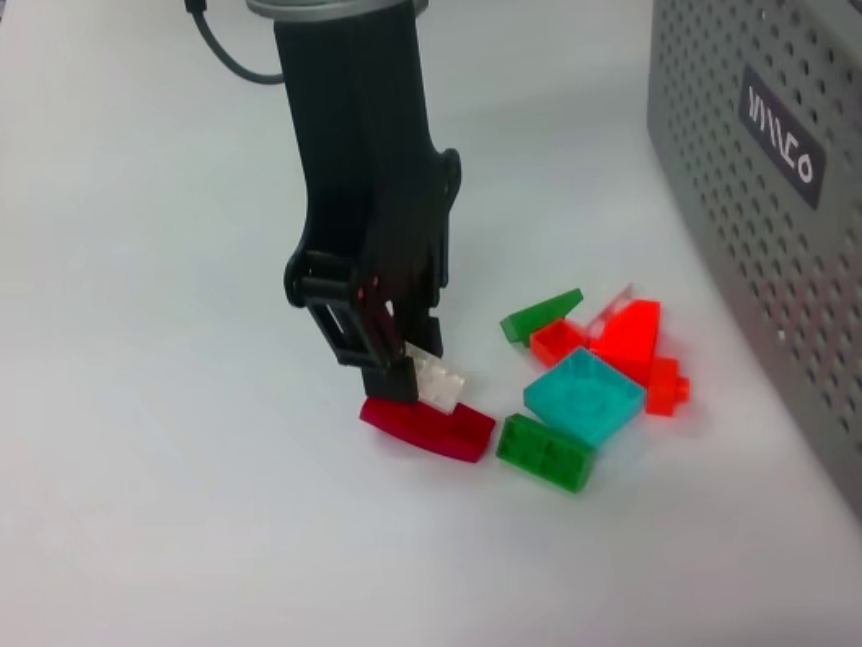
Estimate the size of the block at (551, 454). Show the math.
Actual size ≈ 3.4 cm
Edge pixels: (502, 431), (588, 472)
Size in the image = √((588 - 502)² + (472 - 431)²) = 95 px
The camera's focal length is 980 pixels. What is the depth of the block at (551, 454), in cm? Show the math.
Distance = focal length · actual size / size in the image = 980 · 3.4 / 95 = 35.1 cm
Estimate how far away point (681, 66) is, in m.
0.387
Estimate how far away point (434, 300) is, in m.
0.355
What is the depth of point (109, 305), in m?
0.451
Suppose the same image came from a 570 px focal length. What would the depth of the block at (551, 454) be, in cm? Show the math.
Distance = focal length · actual size / size in the image = 570 · 3.4 / 95 = 20.4 cm
